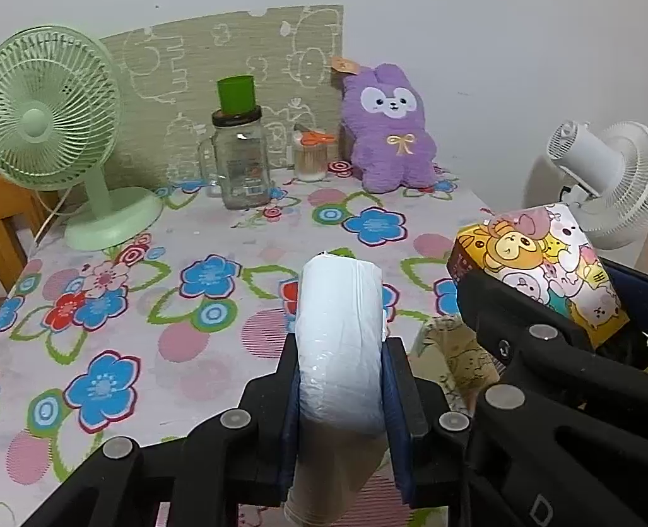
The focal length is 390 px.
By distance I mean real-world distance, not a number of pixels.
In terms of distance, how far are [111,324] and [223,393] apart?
0.17 metres

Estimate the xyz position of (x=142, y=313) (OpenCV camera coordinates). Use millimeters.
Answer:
(-196, 55, 386)

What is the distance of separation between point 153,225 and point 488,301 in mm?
529

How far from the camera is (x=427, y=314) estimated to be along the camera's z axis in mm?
366

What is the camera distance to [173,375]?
321mm

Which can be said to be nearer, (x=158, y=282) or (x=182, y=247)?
(x=158, y=282)

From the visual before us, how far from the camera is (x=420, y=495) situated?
0.209 feet

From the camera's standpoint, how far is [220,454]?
0.219ft

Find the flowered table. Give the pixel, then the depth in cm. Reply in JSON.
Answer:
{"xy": [103, 373], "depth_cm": 32.0}

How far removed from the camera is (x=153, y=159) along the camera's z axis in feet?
2.04

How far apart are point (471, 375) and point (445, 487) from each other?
0.693ft

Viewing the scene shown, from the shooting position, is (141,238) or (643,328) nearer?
(643,328)

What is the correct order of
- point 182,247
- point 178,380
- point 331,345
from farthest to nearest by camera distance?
point 182,247 > point 178,380 > point 331,345

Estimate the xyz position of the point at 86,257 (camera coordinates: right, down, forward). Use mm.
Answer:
(-339, -5, 481)

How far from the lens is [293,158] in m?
0.62

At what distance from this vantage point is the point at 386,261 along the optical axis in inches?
17.25

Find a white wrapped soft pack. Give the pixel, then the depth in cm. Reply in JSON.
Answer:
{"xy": [341, 348], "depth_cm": 10.6}

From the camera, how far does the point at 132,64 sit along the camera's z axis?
1.701 ft

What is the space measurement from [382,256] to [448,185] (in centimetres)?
22.9
